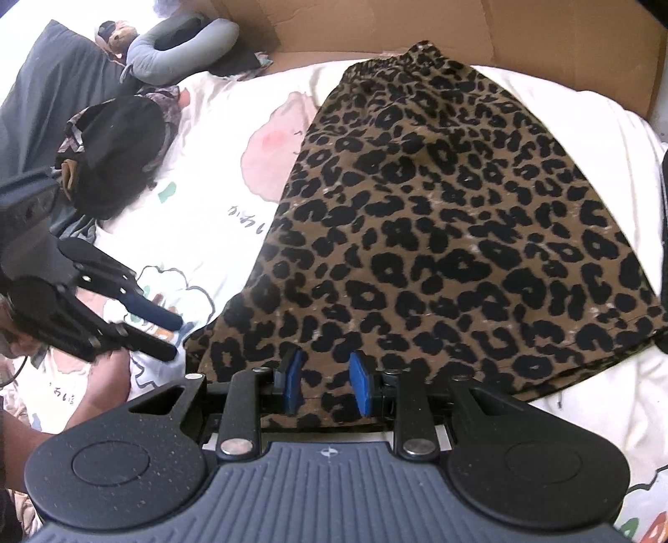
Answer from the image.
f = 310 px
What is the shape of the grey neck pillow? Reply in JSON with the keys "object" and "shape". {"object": "grey neck pillow", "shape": "U-shaped"}
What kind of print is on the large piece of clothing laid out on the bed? Leopard print
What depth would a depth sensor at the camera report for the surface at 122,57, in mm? I'd say 491 mm.
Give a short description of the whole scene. A brown and black garment is spread out on a white sheet with cartoon drawings on it. A pillow, a dark hat and a neck pillow are gathered at the upper left, and there is cardboard along the back. A black gripper with blue-tipped fingers is in the foreground, and a hand holds another one at the left.
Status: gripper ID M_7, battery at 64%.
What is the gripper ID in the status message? M_7
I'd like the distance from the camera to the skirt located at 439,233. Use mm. That's 203 mm.
